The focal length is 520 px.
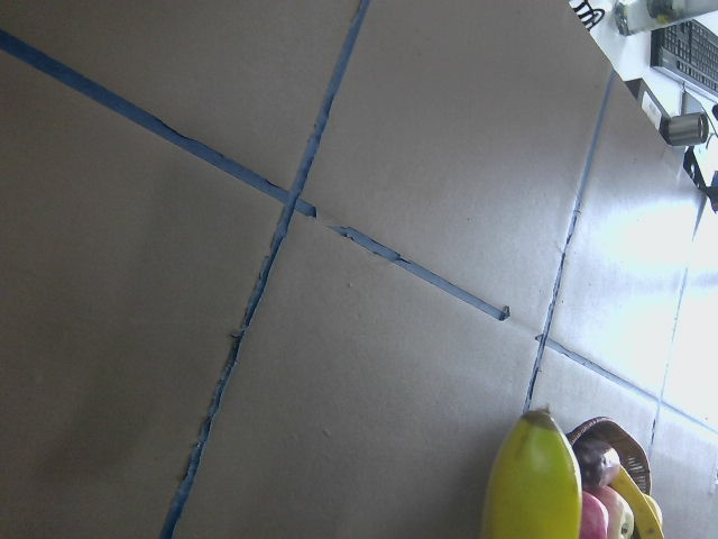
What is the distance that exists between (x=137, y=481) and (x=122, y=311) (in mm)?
112

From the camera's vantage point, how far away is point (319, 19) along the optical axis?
41.3 cm

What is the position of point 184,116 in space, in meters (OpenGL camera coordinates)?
(-0.117, 0.104, -0.348)

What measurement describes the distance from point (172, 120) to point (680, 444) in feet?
3.419

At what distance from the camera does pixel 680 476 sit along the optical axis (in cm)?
97.6

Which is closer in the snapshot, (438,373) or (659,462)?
(438,373)

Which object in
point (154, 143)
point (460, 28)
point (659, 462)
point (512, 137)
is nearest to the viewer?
point (154, 143)

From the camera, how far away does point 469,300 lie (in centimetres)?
55.0

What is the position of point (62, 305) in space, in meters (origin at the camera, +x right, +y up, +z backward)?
(-0.175, -0.020, -0.308)

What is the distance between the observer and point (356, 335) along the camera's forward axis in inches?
17.84

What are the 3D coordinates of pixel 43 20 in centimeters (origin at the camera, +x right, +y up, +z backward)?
(-18.0, 14.3, -29.4)

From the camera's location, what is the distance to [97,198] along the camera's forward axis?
31.7cm

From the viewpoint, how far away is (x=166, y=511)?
353mm

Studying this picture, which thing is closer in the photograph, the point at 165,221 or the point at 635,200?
the point at 165,221

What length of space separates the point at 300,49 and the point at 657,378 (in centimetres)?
81.1

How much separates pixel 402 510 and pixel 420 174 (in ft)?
1.052

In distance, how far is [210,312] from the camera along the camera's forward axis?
367 millimetres

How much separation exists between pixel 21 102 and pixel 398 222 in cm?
29.8

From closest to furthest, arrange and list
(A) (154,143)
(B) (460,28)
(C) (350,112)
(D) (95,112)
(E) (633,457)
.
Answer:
1. (D) (95,112)
2. (A) (154,143)
3. (C) (350,112)
4. (B) (460,28)
5. (E) (633,457)

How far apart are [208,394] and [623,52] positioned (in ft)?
3.187

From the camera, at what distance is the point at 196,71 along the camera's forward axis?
1.157 ft

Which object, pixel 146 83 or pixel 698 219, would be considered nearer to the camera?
pixel 146 83

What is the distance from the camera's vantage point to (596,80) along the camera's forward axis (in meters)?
0.699
